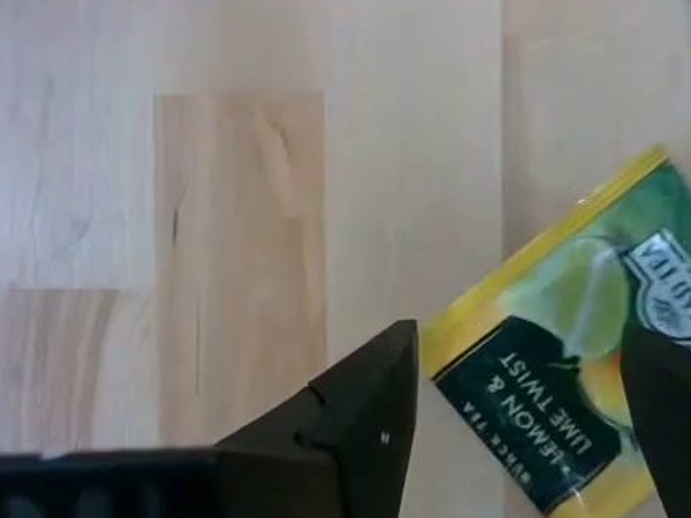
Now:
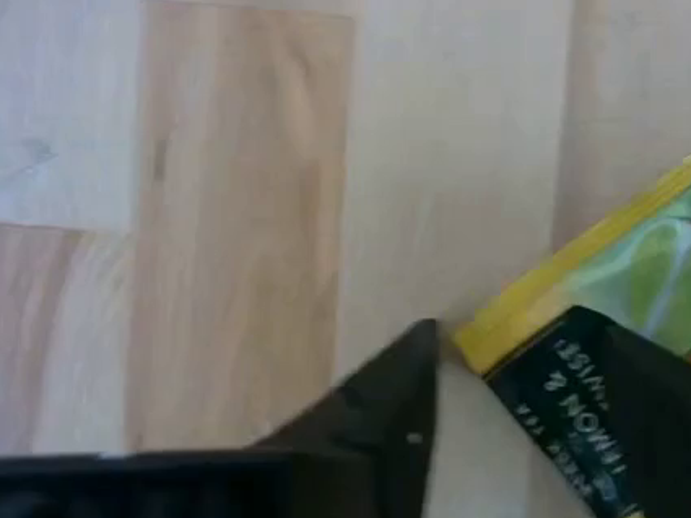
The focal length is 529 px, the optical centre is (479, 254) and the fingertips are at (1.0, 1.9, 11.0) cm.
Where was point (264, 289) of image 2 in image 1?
[267, 325]
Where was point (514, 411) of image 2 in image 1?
[460, 410]
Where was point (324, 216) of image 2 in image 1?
[310, 260]
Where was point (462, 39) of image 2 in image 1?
[412, 103]
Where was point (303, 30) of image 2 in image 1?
[281, 109]
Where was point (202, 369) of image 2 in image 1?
[221, 394]
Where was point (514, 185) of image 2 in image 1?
[466, 219]
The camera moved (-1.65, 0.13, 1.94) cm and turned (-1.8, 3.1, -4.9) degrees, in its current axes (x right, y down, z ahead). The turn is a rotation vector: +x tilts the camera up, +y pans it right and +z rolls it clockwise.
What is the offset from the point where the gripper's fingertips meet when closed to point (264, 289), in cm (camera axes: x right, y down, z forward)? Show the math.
Same point in image 1: (267, 325)
Lens distortion: small
With the camera's turn undone = (267, 325) rotated by (1.8, -3.1, 4.9) degrees = (229, 290)
Disparity in x = 229 − 264 = -35 px
Pixels from centre = 229 − 479 = -250 px
Depth = (focal length × move right − pixels from centre × move ahead) ÷ disparity = (529 × (-1.65) − (-250) × 1.94) ÷ (-35) = (-872.85 − (-485)) ÷ (-35) = -387.85 ÷ (-35) = 11.1 cm
Right of the camera = (x − centre x) × depth ÷ focal length = (264 − 479) × 11.1 ÷ 529 = -4.5 cm
Down from the camera = (y − centre y) × depth ÷ focal length = (289 − 254) × 11.1 ÷ 529 = 0.7 cm
Offset = (right, down, depth) − fingertips = (-4.5, 0.7, 11.1) − (1.0, 1.9, 11.0) = (-5.5, -1.2, 0.1) cm
Would closing now pinch that exact spot? no
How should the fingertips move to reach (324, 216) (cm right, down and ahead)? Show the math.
Same point in image 1: (310, 260)
Lens distortion: small
With the camera's turn undone = (310, 260) rotated by (1.8, -3.1, 4.9) degrees = (279, 227)
Disparity in x = 279 − 324 = -45 px
Pixels from centre = 279 − 479 = -200 px
Depth = (focal length × move right − pixels from centre × move ahead) ÷ disparity = (529 × (-1.65) − (-200) × 1.94) ÷ (-45) = (-872.85 − (-388)) ÷ (-45) = -484.85 ÷ (-45) = 10.8 cm
Right of the camera = (x − centre x) × depth ÷ focal length = (324 − 479) × 10.8 ÷ 529 = -3.2 cm
Down from the camera = (y − centre y) × depth ÷ focal length = (216 − 254) × 10.8 ÷ 529 = -0.8 cm
Offset = (right, down, depth) − fingertips = (-3.2, -0.8, 10.8) − (1.0, 1.9, 11.0) = (-4.2, -2.7, -0.2) cm
Would closing now pinch that exact spot? no
